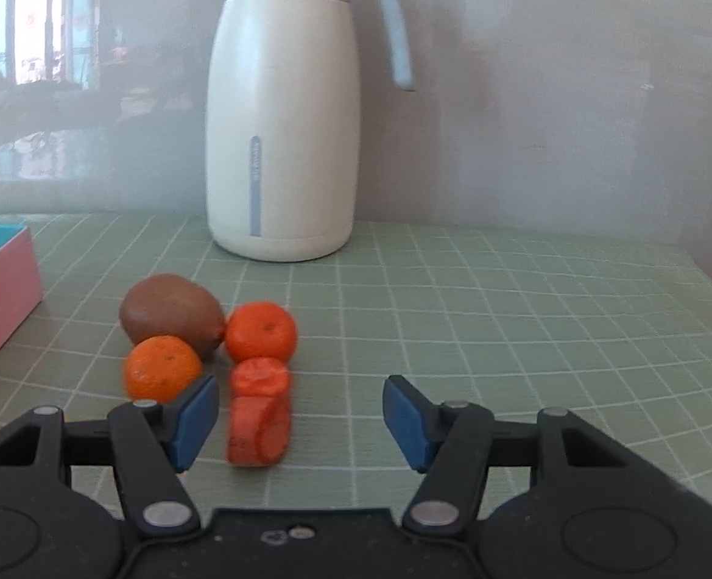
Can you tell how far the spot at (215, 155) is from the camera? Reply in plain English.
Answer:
It's about 33.3 cm away.
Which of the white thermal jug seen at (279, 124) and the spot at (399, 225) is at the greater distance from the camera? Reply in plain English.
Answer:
It's the spot at (399, 225).
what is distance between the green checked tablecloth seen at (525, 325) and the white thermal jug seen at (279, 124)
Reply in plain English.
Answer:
roughly 22.7 cm
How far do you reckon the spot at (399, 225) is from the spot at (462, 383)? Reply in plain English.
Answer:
Just about 23.7 cm.
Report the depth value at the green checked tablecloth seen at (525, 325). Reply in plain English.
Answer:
The depth is 30.9 cm.
